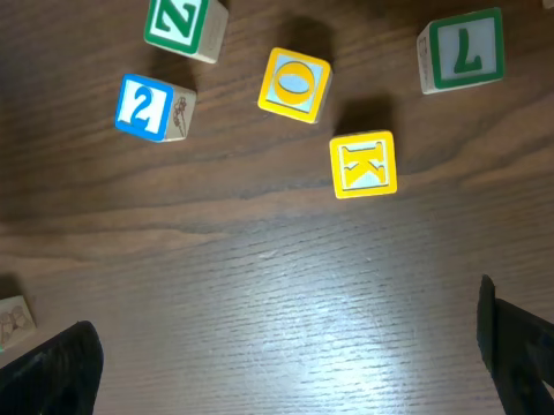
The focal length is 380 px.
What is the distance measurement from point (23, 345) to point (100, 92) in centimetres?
20.5

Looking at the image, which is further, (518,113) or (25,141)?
(25,141)

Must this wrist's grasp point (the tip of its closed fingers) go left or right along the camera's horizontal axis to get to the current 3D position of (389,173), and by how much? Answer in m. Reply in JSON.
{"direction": "right", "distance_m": 0.054}

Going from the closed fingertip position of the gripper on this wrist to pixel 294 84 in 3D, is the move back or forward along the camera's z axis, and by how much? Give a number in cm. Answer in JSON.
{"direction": "forward", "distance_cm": 8.5}

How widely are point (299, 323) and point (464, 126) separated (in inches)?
5.98

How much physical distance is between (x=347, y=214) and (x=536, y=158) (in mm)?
103

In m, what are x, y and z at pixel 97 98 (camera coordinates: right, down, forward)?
(-0.112, -0.068, 0.232)

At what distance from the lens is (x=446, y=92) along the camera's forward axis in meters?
0.20

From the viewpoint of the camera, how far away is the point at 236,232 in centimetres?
23.5

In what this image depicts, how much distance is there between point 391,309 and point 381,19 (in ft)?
0.54

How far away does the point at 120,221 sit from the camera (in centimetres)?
24.8

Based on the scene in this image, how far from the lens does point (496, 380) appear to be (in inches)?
3.53

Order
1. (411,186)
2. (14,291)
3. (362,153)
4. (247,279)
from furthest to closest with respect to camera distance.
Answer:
(14,291) → (247,279) → (411,186) → (362,153)

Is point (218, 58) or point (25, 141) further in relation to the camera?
point (25, 141)

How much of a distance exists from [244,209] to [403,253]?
0.323 ft

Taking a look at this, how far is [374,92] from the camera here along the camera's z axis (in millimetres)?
203

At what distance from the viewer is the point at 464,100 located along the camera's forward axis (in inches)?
7.71

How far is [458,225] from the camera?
0.21 metres

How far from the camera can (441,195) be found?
208mm

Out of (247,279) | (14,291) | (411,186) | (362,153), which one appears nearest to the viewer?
(362,153)

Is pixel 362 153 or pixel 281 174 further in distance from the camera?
pixel 281 174

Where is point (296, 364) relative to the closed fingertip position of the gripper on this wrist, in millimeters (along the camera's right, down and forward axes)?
(13, 70, 153)

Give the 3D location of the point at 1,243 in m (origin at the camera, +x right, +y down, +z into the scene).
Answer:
(-0.199, 0.026, 0.270)

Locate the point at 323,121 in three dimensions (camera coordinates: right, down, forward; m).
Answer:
(0.027, -0.048, 0.211)

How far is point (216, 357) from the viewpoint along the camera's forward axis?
0.847 ft

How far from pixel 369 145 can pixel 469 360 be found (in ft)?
0.49

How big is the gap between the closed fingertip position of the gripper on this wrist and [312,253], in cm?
13.6
